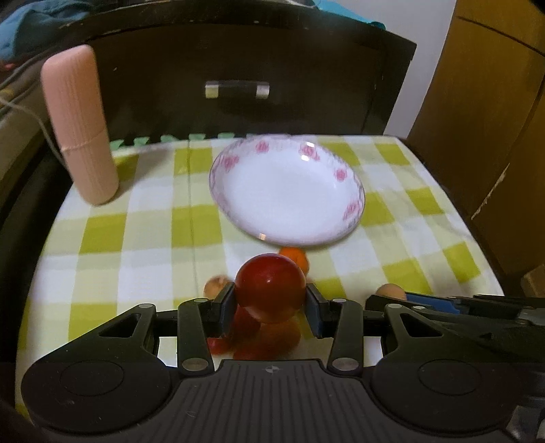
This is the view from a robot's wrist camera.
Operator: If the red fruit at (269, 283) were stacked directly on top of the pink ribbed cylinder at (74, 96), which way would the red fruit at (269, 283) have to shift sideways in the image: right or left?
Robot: left
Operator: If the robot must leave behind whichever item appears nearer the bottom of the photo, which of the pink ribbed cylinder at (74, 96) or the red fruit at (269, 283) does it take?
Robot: the pink ribbed cylinder
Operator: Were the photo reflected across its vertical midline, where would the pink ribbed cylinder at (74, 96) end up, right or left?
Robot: right
